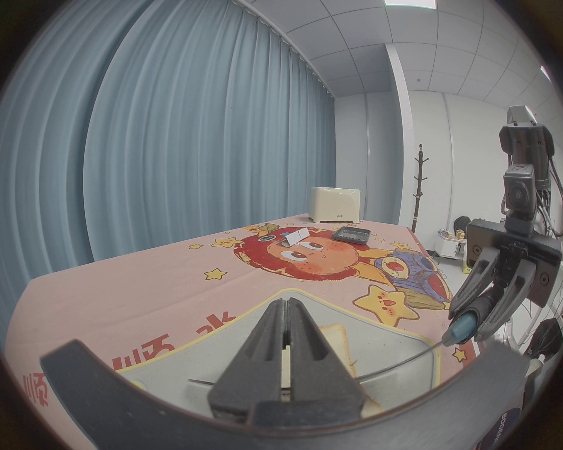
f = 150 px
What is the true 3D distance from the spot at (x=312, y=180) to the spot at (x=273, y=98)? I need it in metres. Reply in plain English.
The segment joining the spot at (x=312, y=180) and the spot at (x=273, y=98) has a length of 1.14 meters.
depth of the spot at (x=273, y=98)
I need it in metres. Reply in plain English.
The distance between the lens and the spot at (x=273, y=98) is 1.23 meters.
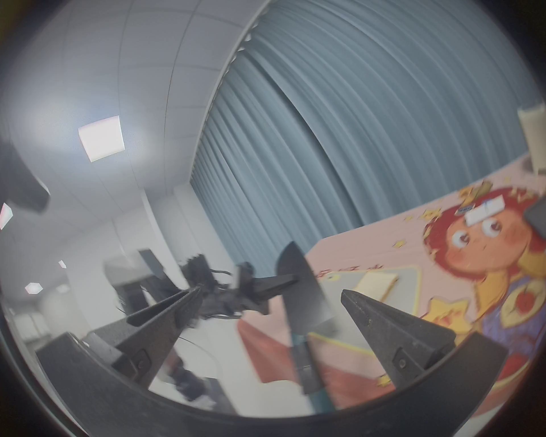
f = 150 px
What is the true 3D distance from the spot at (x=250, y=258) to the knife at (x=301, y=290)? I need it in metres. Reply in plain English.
The segment joining the spot at (x=250, y=258) and the knife at (x=301, y=290) has a length of 2.51 meters.
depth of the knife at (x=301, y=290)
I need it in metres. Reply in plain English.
The distance between the lens and the knife at (x=301, y=290) is 0.21 meters.
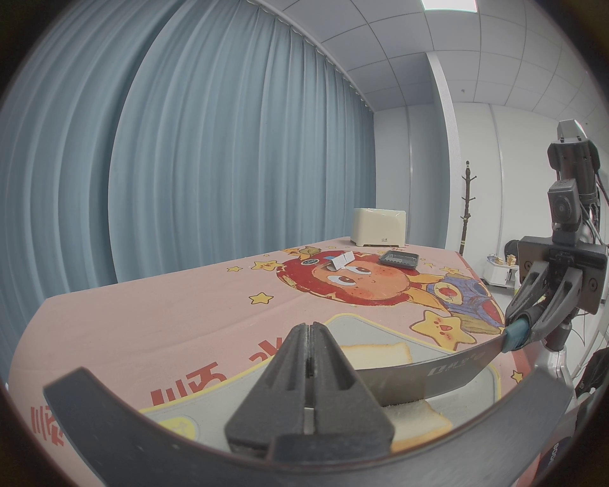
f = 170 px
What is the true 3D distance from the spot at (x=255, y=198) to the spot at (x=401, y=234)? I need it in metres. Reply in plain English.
The segment joining the spot at (x=255, y=198) and the spot at (x=401, y=234) has a length of 0.85 meters.
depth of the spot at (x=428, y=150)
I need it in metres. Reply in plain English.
The distance between the lens and the spot at (x=428, y=150) is 2.04 meters.
